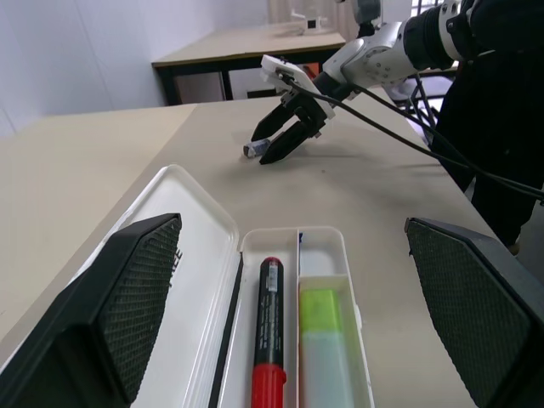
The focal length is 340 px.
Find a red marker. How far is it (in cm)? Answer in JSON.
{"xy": [269, 374], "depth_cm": 18.8}
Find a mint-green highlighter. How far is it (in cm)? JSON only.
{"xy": [325, 382], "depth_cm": 19.2}
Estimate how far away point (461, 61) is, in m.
0.33
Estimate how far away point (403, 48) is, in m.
0.35
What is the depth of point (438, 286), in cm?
8.4
